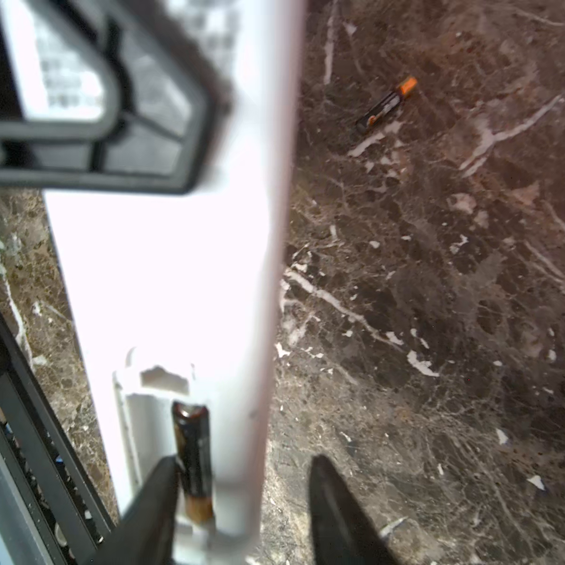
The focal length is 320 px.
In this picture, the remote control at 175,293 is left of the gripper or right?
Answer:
Left, I think.
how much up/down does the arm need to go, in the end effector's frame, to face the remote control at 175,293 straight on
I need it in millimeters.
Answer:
Should be 59mm up.
